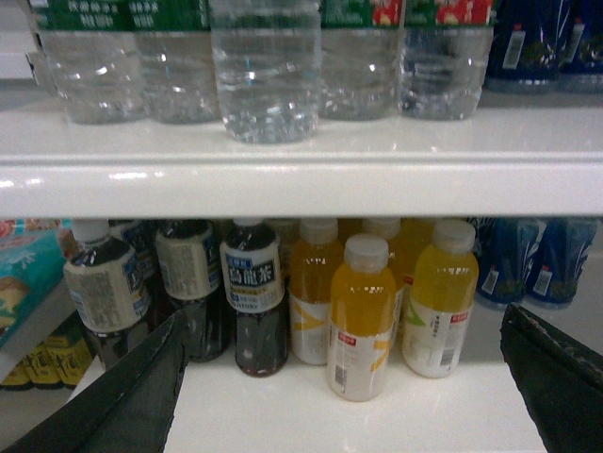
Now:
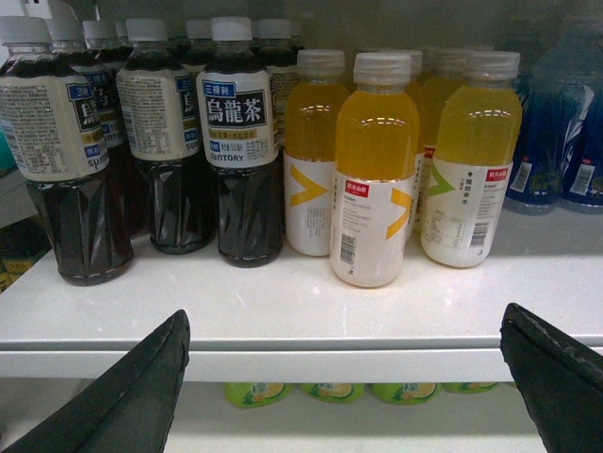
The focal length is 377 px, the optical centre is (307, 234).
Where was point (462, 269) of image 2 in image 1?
[434, 379]
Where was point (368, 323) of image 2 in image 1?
[356, 438]
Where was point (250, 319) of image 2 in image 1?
[263, 434]
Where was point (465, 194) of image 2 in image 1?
[434, 331]
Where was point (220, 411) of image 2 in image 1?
out of view
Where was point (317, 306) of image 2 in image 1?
[316, 420]
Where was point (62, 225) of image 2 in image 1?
[113, 359]
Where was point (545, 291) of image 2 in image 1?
[501, 403]
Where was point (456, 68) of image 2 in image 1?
[427, 231]
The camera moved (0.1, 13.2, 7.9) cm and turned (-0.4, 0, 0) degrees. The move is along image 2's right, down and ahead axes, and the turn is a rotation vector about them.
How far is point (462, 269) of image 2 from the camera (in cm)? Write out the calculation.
Match in image 1: (434, 379)
Lens distortion: small
Without the rotation = (434, 379) rotated by (0.4, 0, 0) degrees = (434, 376)
Shift in y = 376 - 269 = 107 px
Pixels from centre = 376 - 234 = 142 px
Depth = (focal length · move down - pixels from centre · move ahead) / shift = (377 · 13.2 - 142 · 7.9) / 107 = (4976.4 - 1121.8) / 107 = 3854.6 / 107 = 36.0 cm
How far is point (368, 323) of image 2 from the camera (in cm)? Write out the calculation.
Match in image 1: (356, 438)
Lens distortion: small
Without the rotation = (356, 438) rotated by (0.4, 0, 0) degrees = (356, 435)
Shift in y = 435 - 323 = 112 px
Pixels from centre = 435 - 234 = 201 px
Depth = (focal length · move down - pixels from centre · move ahead) / shift = (377 · 13.2 - 201 · 7.9) / 112 = (4976.4 - 1587.9) / 112 = 3388.5 / 112 = 30.3 cm
